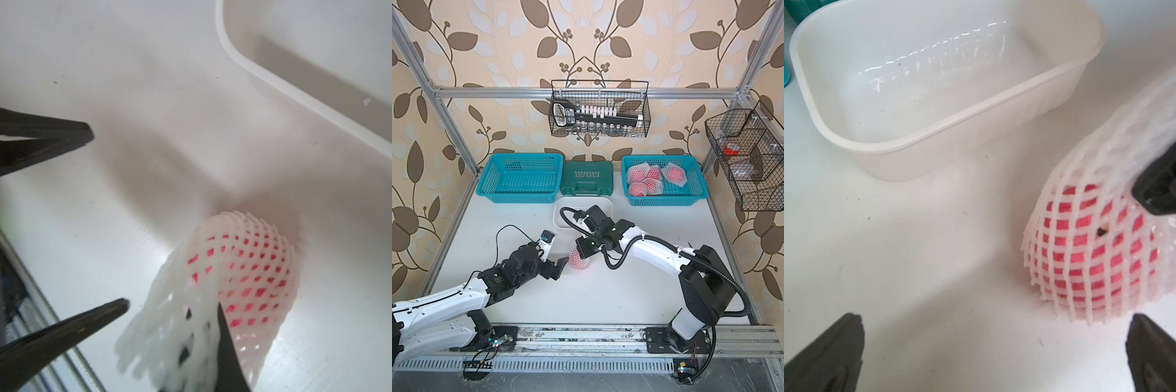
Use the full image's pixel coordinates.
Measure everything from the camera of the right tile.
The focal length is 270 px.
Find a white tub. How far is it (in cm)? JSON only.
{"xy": [912, 148], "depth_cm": 18.6}
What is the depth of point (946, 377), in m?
0.167
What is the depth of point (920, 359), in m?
0.171
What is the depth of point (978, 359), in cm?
17.2
